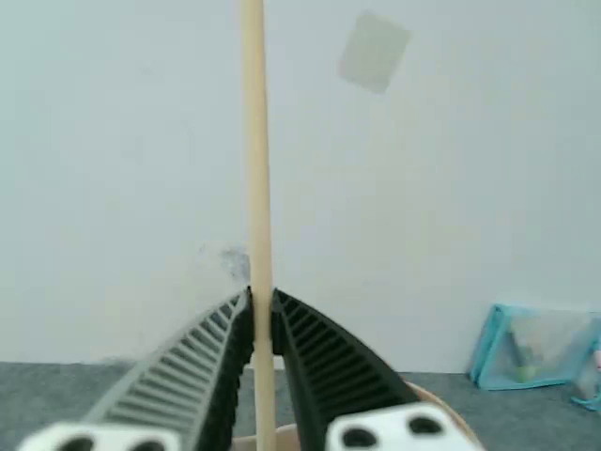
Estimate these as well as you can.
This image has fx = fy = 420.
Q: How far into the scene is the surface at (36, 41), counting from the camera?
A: 31.6 centimeters
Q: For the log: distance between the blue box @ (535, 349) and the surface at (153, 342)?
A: 49.3 centimeters
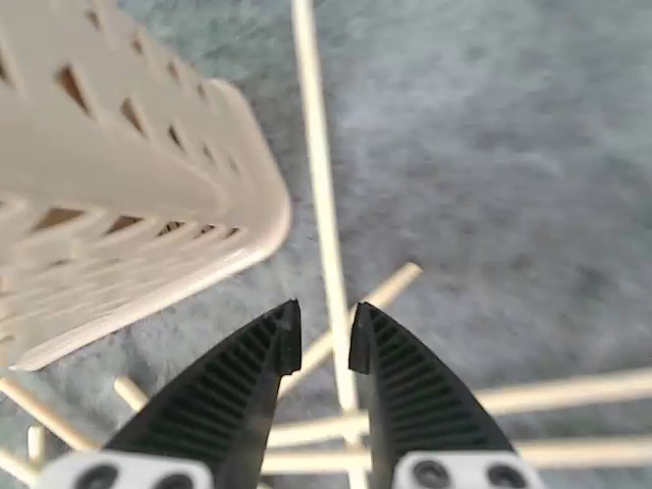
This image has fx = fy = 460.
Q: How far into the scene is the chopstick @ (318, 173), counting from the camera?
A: 16.5 centimeters
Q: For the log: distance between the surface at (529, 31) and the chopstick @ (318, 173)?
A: 8.3 centimeters
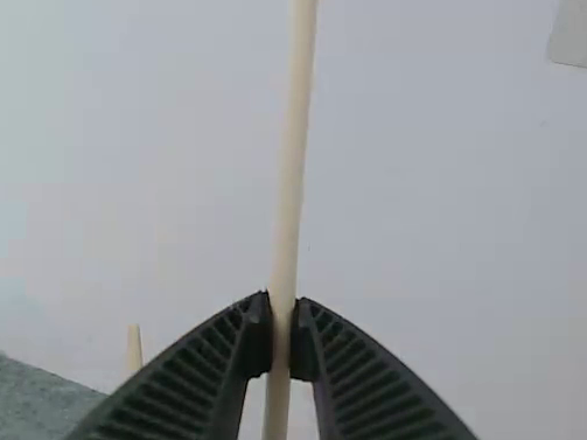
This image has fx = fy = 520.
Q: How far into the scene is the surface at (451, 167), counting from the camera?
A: 36.0 centimeters
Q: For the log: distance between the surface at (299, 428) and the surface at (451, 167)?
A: 24.8 centimeters
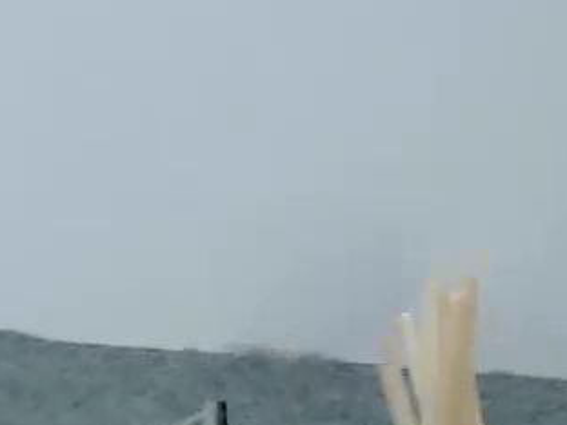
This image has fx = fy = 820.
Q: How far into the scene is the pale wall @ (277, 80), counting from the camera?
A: 42.0 centimeters
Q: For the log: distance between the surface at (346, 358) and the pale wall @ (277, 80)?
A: 19.8 centimeters
